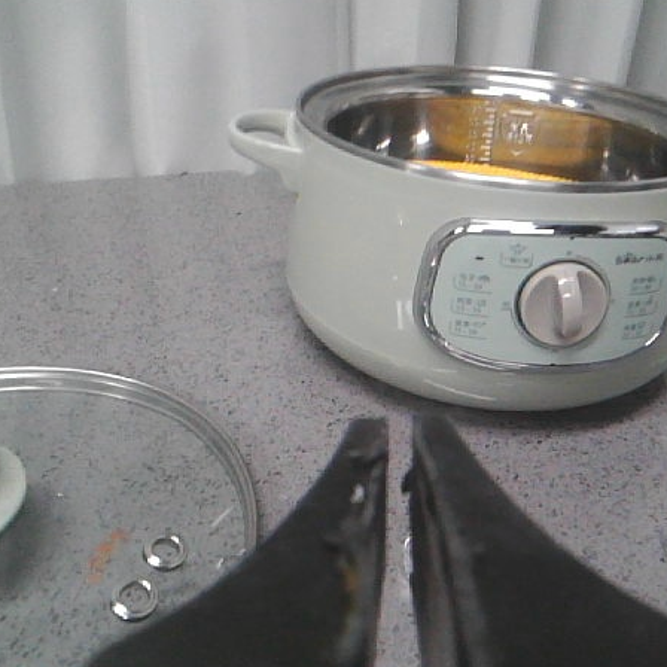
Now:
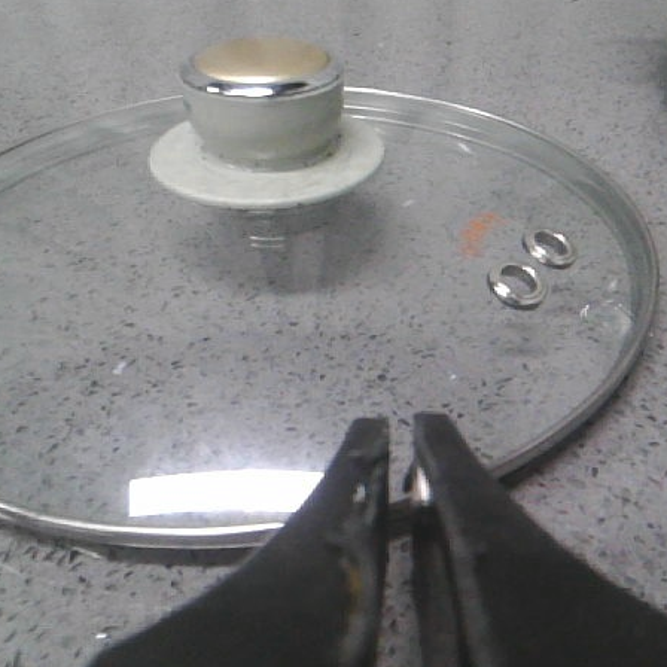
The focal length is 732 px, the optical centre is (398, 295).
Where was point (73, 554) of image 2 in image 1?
out of view
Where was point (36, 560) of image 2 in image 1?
out of view
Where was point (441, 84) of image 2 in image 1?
[109, 335]
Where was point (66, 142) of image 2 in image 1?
out of view
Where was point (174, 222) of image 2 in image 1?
out of view
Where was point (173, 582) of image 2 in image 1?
out of view
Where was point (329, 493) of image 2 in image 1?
on the gripper
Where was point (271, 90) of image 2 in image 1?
out of view
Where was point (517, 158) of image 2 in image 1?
[169, 419]
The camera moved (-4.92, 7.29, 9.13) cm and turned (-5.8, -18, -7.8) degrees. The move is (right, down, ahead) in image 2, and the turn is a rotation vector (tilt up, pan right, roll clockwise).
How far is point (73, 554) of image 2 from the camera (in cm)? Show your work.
In image 1: out of view, so can't triangulate
Depth ≈ 15.2 cm
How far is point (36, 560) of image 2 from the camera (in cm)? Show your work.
In image 1: out of view, so can't triangulate
Depth ≈ 15.1 cm
